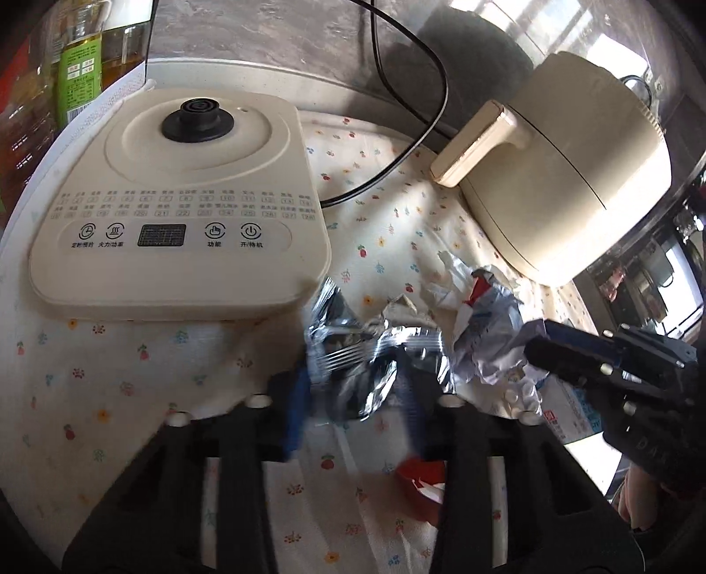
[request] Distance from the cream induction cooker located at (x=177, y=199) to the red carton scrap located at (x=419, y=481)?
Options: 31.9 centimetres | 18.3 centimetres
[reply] 18.3 centimetres
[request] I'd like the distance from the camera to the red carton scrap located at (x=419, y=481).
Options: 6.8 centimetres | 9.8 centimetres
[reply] 9.8 centimetres
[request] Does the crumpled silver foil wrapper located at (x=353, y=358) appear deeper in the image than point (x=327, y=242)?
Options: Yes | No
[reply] No
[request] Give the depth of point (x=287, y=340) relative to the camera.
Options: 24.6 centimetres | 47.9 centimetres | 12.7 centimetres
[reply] 12.7 centimetres
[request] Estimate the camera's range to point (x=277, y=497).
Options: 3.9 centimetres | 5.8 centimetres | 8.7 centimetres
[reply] 8.7 centimetres
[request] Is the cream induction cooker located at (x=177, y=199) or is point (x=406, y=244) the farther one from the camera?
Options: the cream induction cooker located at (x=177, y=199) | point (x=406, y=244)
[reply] point (x=406, y=244)
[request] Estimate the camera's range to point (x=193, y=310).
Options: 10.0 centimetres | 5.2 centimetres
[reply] 10.0 centimetres
